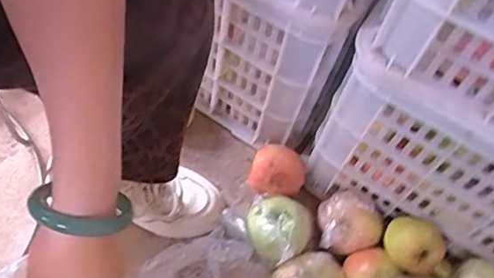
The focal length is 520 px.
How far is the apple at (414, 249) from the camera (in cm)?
63.9
